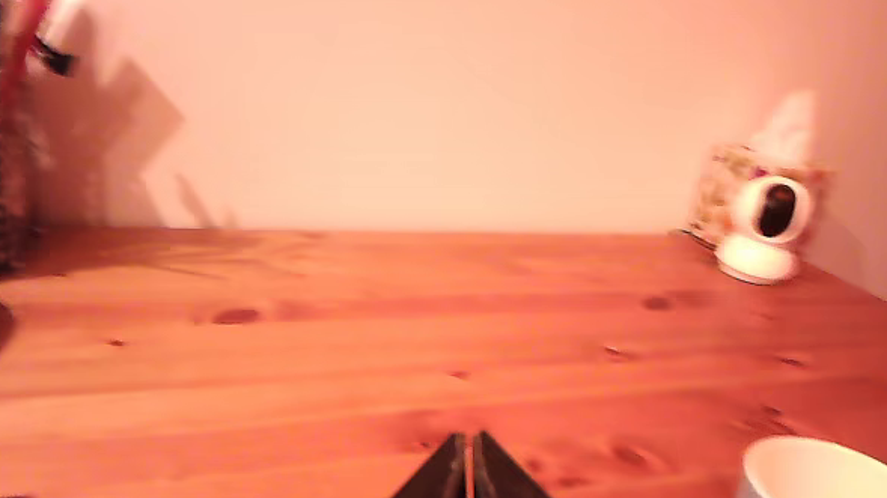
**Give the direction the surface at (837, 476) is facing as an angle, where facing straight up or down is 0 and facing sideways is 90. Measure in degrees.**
80

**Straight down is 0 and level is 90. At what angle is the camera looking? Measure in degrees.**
70

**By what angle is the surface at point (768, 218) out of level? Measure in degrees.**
89

